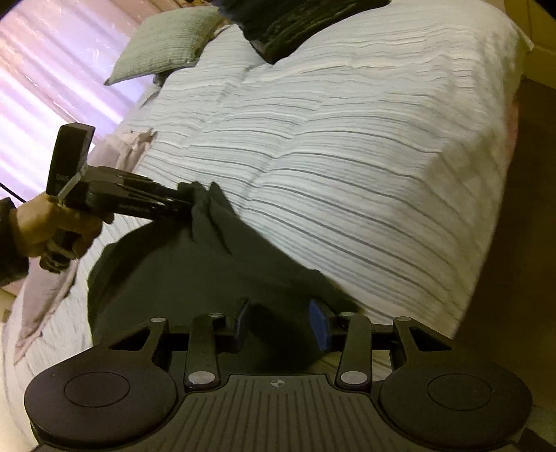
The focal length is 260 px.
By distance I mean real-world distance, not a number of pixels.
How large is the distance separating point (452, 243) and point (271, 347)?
151 mm

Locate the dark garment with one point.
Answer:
[195,278]

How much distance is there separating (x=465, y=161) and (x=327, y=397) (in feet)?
0.73

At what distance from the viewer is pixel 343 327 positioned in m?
0.10

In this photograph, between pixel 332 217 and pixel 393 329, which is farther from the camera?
pixel 332 217

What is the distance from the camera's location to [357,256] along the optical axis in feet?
0.58

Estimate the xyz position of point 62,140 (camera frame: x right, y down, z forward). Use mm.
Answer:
(-232, -115, 206)

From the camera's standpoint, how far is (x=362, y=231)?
0.18 meters

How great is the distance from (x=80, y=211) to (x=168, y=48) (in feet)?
2.69

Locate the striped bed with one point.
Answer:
(348, 146)

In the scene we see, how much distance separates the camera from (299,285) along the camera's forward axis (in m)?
0.16

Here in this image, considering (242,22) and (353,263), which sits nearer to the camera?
(353,263)

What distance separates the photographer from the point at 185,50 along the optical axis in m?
0.69

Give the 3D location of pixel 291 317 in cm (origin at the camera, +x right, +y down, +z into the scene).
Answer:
(1.2, 4.5, 15.6)

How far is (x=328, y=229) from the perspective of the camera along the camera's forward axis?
0.20 metres

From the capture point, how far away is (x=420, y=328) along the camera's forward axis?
3.16 inches

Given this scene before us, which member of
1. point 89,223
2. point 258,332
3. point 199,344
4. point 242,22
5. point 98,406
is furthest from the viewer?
point 242,22

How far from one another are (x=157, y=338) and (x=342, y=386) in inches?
2.27

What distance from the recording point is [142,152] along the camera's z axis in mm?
589
